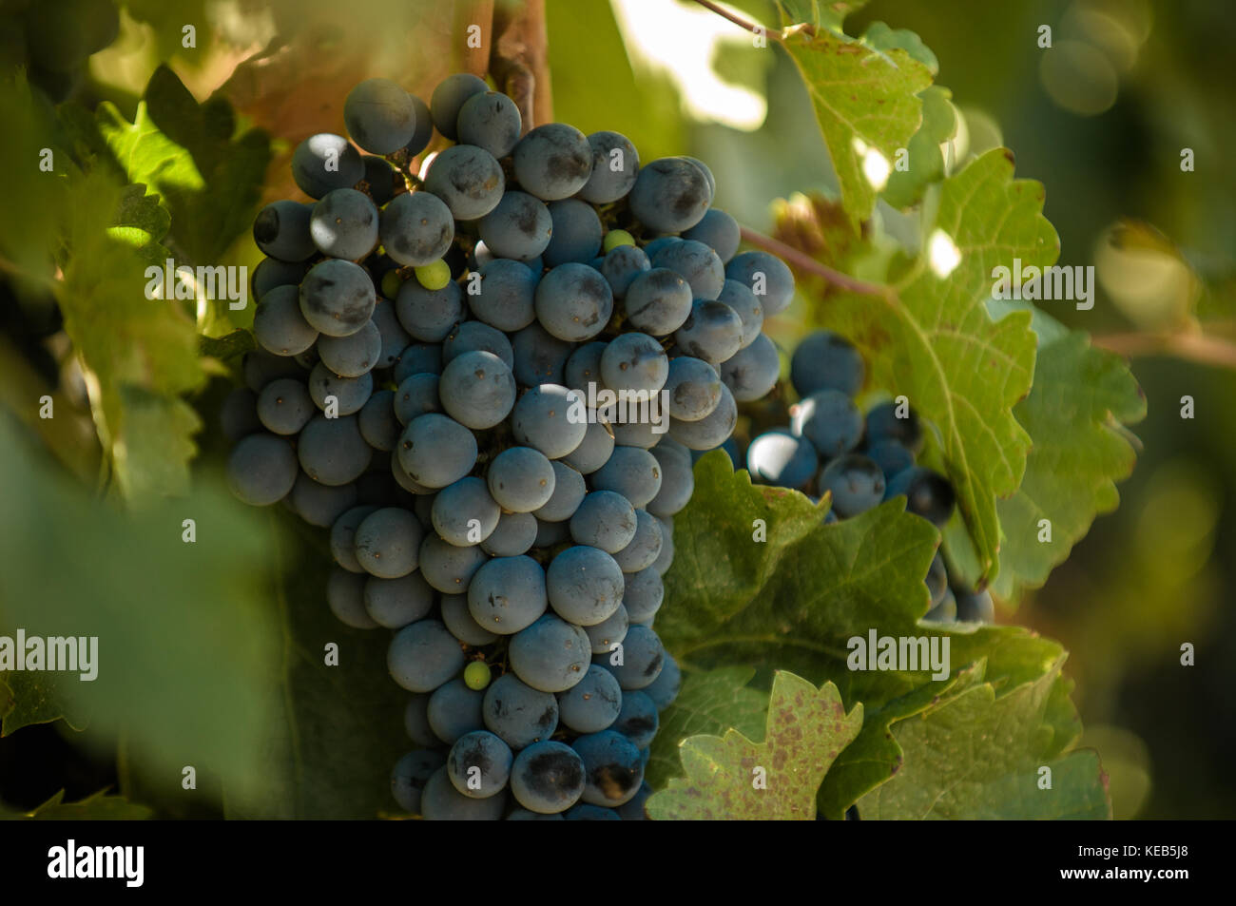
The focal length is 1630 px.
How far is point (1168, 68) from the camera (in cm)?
46.6
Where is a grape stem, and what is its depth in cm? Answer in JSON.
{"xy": [814, 264], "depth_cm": 35.3}
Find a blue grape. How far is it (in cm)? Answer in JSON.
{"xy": [457, 802], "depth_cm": 27.7}
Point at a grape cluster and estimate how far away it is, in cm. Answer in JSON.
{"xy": [502, 428], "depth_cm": 28.3}
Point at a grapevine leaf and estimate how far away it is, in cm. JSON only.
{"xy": [962, 337], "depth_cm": 33.4}
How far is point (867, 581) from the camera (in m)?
0.314
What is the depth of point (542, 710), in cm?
27.7
